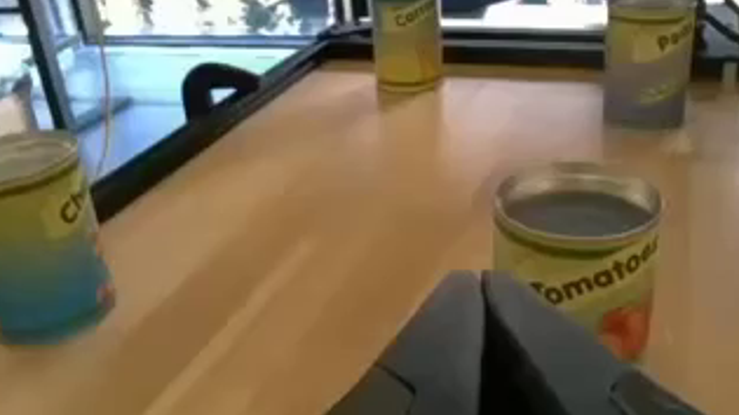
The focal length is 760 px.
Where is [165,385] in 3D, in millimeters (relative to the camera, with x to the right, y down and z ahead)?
(-99, 86, 378)

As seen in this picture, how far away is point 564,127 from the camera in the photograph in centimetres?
61.8

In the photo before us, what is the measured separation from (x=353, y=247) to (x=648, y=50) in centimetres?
27.8

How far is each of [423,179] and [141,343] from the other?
236mm

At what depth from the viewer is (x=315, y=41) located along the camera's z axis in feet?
2.790

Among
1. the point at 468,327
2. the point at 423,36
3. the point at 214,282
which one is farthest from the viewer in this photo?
the point at 423,36

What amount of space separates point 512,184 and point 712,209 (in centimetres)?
22.2

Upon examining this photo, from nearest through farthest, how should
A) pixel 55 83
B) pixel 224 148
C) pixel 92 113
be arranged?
pixel 224 148, pixel 55 83, pixel 92 113

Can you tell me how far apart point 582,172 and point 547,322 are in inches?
9.85

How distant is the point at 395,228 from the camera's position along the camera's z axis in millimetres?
495

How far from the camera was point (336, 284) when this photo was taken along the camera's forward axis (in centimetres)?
44.2

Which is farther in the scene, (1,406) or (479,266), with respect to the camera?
(479,266)

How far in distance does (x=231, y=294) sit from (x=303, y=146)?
21.3 cm

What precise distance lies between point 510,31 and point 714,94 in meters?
0.246

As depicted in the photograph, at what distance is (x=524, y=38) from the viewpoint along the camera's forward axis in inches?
32.00

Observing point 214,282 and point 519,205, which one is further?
point 214,282

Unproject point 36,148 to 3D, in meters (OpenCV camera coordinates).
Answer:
(-0.176, -0.031, 0.407)

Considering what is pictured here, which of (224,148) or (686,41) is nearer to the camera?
(686,41)

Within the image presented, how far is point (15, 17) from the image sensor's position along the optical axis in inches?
159.19

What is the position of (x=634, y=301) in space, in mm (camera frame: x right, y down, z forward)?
(104, 37, 295)

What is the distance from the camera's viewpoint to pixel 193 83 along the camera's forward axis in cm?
72.3

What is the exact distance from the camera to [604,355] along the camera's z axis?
0.254 ft

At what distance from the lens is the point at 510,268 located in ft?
0.989
